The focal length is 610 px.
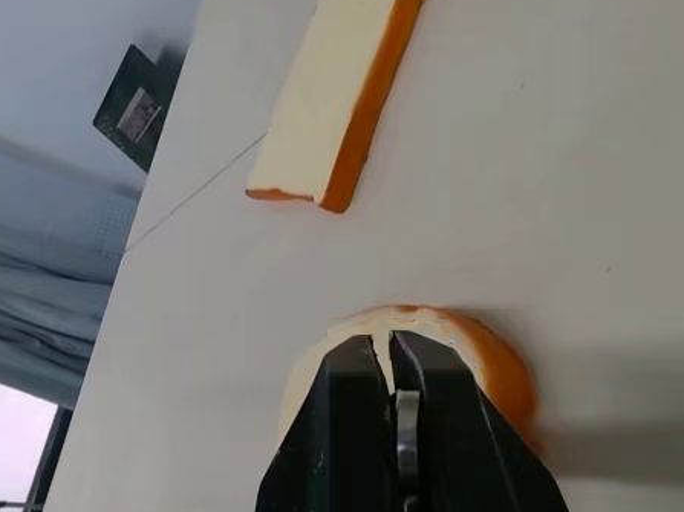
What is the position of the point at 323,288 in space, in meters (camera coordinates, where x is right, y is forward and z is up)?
(-0.008, 0.244, -0.013)

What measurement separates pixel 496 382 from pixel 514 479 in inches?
2.74

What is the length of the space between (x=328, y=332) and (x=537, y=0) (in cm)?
12.7

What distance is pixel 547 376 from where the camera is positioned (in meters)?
0.134

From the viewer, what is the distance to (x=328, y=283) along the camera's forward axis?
0.242 meters

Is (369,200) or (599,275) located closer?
(599,275)

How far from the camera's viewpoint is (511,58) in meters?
0.191

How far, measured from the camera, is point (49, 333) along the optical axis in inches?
54.62

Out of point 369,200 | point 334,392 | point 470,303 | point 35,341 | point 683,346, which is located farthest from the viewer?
point 35,341

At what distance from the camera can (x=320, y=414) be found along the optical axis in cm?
7.3

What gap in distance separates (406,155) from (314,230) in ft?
0.212

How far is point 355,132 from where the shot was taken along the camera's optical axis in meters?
0.255

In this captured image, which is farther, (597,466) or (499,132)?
(499,132)

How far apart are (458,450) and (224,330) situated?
273 mm

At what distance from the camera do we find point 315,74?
308 millimetres

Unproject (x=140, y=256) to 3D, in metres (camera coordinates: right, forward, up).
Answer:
(-0.209, 0.616, -0.001)

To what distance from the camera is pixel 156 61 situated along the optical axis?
1030 mm

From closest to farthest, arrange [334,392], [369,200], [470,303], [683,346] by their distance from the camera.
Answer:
[334,392] < [683,346] < [470,303] < [369,200]

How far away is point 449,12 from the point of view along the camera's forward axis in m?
0.236

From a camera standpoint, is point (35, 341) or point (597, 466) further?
point (35, 341)

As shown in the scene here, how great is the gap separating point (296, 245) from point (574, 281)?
6.48 inches

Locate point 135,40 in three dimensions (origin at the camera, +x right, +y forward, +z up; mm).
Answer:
(-335, 986, 349)
